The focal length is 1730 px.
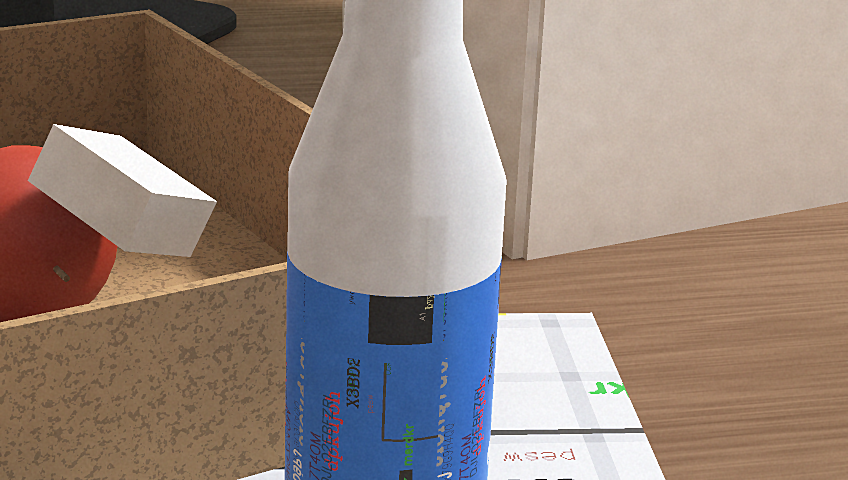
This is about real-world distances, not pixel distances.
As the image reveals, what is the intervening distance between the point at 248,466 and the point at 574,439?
0.391ft

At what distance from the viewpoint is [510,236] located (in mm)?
768

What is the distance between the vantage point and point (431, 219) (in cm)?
45.0

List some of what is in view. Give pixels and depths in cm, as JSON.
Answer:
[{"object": "block", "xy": [121, 192], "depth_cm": 60.9}]

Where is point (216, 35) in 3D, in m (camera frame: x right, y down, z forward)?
(-0.126, -0.124, 1.053)

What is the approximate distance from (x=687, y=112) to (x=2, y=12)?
431 millimetres

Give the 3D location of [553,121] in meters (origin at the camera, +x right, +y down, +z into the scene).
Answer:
(0.056, -0.051, 0.748)

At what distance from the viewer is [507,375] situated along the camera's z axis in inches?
26.25

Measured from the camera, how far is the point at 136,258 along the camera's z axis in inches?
29.36

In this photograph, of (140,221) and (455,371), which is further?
(140,221)

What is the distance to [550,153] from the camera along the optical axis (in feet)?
2.47

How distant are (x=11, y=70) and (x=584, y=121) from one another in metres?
0.27

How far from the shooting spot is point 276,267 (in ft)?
1.86

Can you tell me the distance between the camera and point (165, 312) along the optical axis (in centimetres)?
54.9

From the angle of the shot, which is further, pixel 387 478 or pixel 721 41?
pixel 721 41

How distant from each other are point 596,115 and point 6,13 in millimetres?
411

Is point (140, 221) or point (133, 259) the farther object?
point (133, 259)

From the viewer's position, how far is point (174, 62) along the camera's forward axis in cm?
81.6
